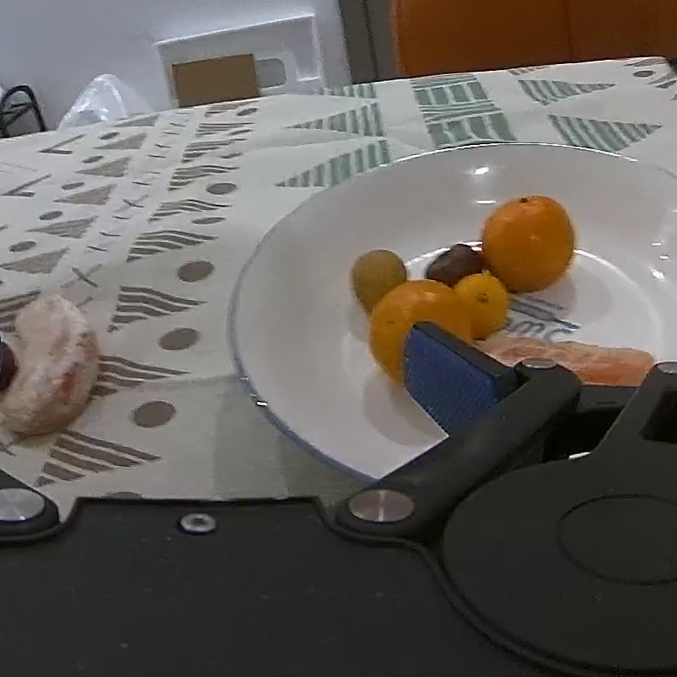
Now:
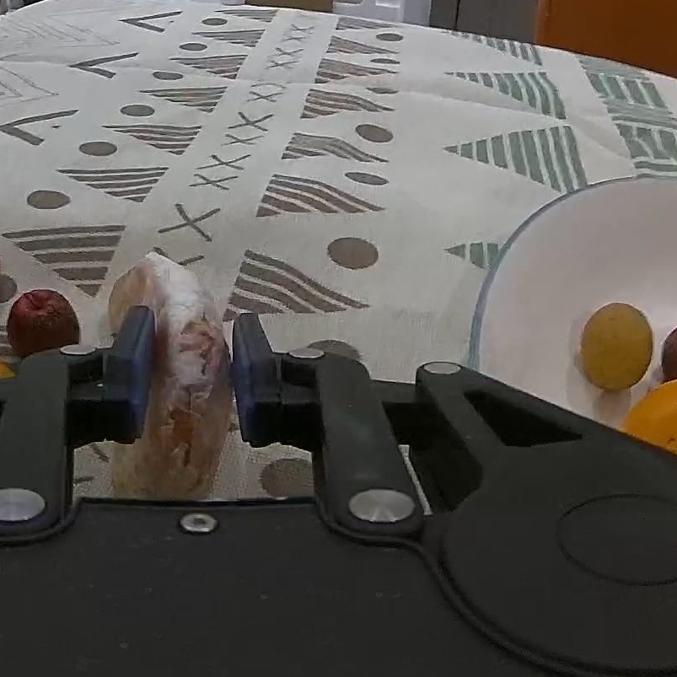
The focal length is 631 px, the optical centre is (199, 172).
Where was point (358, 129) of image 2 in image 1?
[209, 188]
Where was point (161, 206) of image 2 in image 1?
[63, 272]
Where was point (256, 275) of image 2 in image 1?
[129, 300]
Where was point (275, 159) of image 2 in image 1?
[144, 224]
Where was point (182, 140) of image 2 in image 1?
[81, 228]
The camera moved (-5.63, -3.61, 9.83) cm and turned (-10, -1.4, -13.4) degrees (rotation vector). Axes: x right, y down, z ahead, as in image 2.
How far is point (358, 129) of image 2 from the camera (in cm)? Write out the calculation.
Same point in image 1: (209, 188)
Lens distortion: small
Without the rotation = (209, 188) rotated by (10, 1.4, 13.4) degrees = (233, 82)
Disparity in x = 233 - 358 = -125 px
Pixels from centre = 233 - 199 = 34 px
Depth = (focal length * move right - pixels from centre * move ahead) / disparity = (631 * (-5.63) - 34 * 9.83) / (-125) = (-3552.53 - 334.22) / (-125) = -3886.75 / (-125) = 31.1 cm
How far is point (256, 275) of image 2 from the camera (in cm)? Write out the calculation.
Same point in image 1: (129, 300)
Lens distortion: small
Without the rotation = (129, 300) rotated by (10, 1.4, 13.4) degrees = (131, 172)
Disparity in x = 131 - 256 = -125 px
Pixels from centre = 131 - 199 = -68 px
Depth = (focal length * move right - pixels from centre * move ahead) / disparity = (631 * (-5.63) - (-68) * 9.83) / (-125) = (-3552.53 - (-668.44)) / (-125) = -2884.09 / (-125) = 23.1 cm
